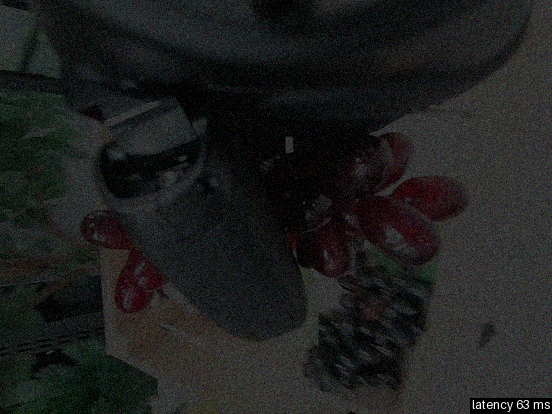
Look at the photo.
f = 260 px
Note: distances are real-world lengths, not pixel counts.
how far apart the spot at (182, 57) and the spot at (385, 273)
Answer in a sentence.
The distance of the spot at (182, 57) from the spot at (385, 273) is about 29.2 centimetres.
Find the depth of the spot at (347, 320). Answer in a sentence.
The spot at (347, 320) has a depth from the camera of 30.9 centimetres.
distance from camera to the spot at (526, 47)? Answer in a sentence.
The estimated depth of the spot at (526, 47) from the camera is 16.3 centimetres.
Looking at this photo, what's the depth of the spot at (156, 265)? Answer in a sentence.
Measured from the camera, the spot at (156, 265) is 6.0 centimetres away.
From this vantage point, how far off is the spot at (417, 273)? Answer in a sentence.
From where the picture was taken, the spot at (417, 273) is about 26.6 centimetres away.
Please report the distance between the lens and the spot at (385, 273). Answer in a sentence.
From the viewpoint of this photo, the spot at (385, 273) is 28.4 centimetres away.
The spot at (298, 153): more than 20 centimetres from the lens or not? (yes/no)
No.
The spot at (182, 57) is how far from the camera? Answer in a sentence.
The estimated depth of the spot at (182, 57) from the camera is 4.1 centimetres.
